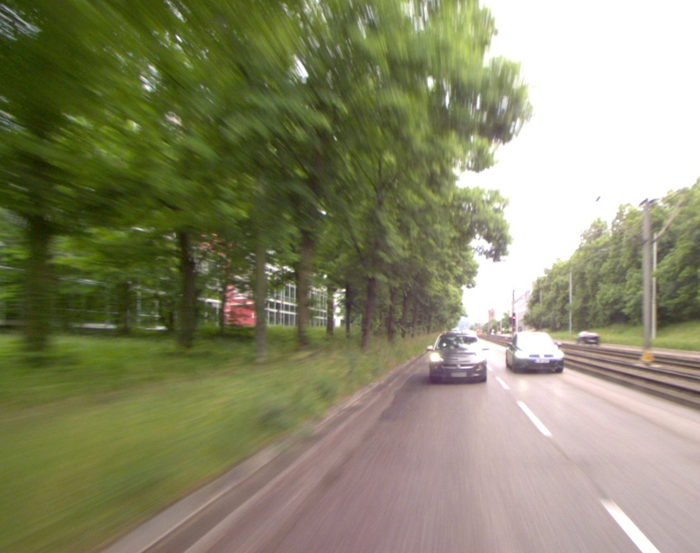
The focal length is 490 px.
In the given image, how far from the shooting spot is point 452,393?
12.1 metres

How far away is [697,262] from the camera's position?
40.2 meters

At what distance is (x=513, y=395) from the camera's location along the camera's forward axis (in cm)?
1132

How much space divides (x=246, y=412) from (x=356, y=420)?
280 centimetres

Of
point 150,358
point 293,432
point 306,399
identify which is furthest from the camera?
point 150,358

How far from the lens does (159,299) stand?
33655 mm

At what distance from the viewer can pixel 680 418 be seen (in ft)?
24.8

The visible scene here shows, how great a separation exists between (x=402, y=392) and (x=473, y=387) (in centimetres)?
206

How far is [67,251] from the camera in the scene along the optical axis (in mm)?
18014

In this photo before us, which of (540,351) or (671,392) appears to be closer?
(671,392)

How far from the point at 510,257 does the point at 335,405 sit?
11.8m

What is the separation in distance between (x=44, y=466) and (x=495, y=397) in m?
9.29

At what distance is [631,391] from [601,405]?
95.9 inches

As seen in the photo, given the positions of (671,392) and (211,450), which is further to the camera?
(671,392)

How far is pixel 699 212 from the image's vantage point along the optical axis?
40624 millimetres

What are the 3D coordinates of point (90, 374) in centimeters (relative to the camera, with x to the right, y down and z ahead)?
(-594, 244, 1326)

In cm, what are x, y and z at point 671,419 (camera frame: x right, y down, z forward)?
(568, 248, 750)

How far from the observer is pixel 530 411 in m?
9.08

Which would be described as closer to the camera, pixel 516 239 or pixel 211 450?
pixel 211 450

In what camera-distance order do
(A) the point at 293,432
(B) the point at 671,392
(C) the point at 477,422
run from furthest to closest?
1. (B) the point at 671,392
2. (C) the point at 477,422
3. (A) the point at 293,432

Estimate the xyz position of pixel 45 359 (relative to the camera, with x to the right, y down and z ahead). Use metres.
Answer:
(-6.82, 2.03, 13.21)

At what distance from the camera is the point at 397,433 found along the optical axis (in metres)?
7.97

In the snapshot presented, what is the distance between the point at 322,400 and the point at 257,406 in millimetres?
1938
